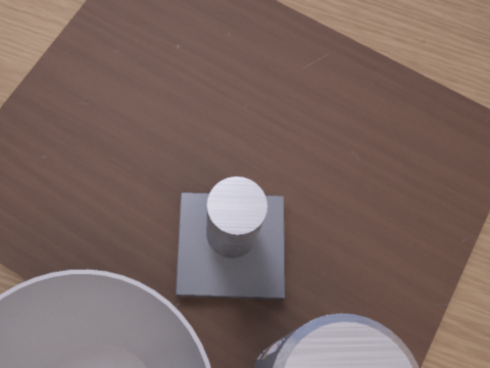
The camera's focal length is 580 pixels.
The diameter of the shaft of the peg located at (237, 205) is 1.3 inches.
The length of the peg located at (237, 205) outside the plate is 2.4 inches.
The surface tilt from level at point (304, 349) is 0 deg.
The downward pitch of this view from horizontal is 70 deg.
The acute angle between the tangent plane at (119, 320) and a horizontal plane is 56 deg.
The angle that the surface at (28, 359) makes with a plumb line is 36 deg.
